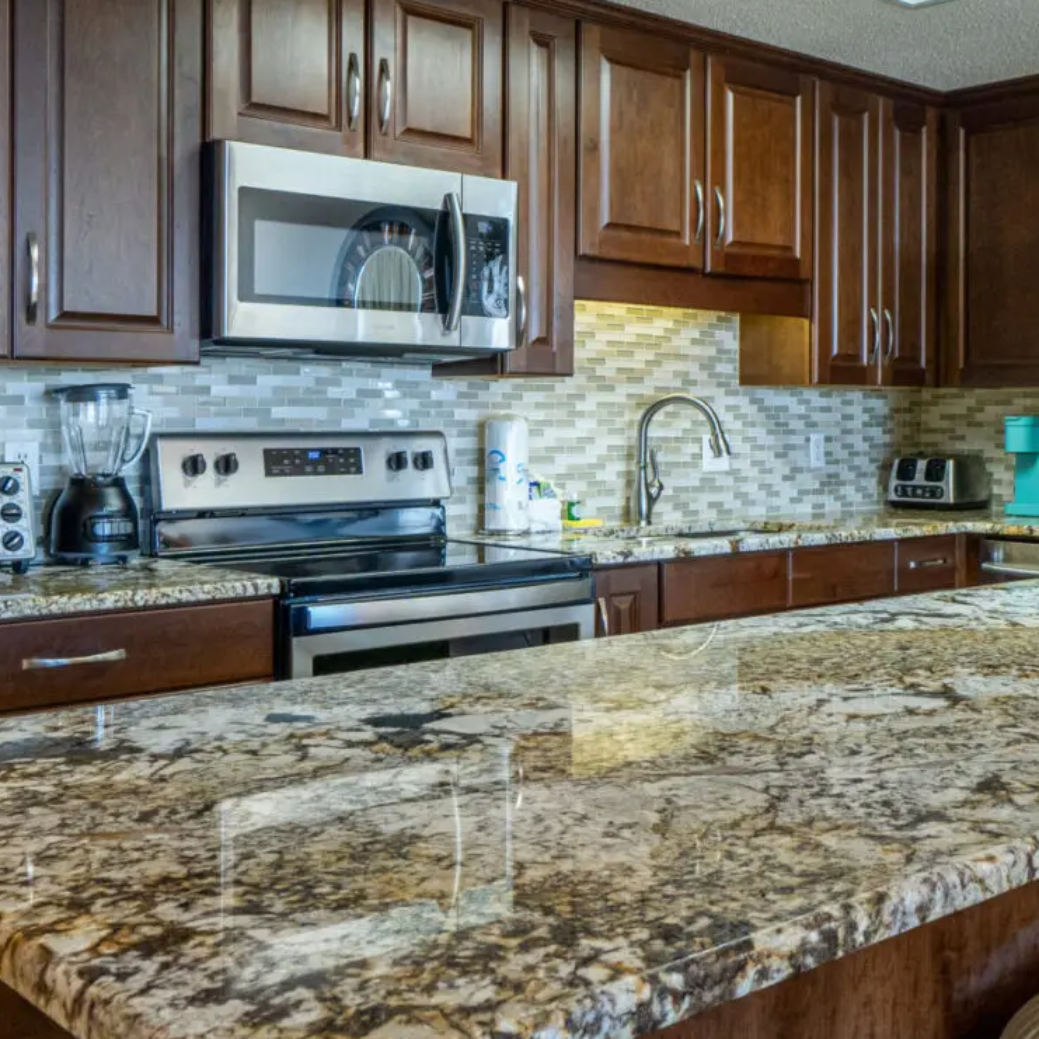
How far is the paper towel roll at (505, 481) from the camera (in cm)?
363.5
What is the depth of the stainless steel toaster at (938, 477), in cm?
457.0
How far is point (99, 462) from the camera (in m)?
2.865
